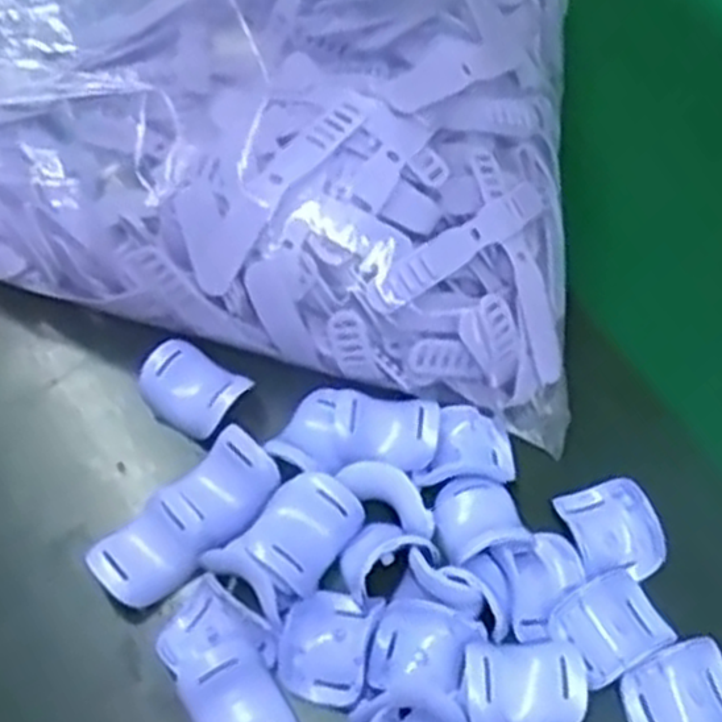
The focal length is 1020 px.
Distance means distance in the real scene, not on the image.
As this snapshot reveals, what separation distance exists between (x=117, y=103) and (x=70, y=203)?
96 millimetres

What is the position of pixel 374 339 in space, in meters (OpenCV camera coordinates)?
(0.005, -0.008, 0.380)

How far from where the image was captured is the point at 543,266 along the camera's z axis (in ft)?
1.29

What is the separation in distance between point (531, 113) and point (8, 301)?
9.28 inches

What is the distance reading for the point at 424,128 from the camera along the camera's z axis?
384mm

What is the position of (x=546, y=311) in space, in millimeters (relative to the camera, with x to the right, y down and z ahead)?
(71, -19, 391)

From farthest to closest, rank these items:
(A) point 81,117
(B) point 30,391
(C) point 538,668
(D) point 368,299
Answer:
(A) point 81,117 > (B) point 30,391 > (D) point 368,299 > (C) point 538,668

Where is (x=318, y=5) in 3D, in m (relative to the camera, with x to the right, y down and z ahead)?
(-0.019, -0.162, 0.472)

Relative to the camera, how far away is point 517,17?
0.47 meters

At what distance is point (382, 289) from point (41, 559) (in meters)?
0.16

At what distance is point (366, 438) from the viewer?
376mm

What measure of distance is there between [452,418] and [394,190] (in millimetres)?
87

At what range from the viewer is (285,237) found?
0.36 m

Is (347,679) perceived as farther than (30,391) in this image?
No

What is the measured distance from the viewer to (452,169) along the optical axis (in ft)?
1.25

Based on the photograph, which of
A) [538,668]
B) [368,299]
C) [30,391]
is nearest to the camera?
[538,668]

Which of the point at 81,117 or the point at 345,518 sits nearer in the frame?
the point at 345,518

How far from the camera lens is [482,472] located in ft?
1.21

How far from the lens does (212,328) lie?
39.3 centimetres

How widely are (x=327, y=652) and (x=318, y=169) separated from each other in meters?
0.17

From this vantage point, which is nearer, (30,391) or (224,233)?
(224,233)

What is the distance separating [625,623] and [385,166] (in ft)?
0.60

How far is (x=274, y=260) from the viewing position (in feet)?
1.20
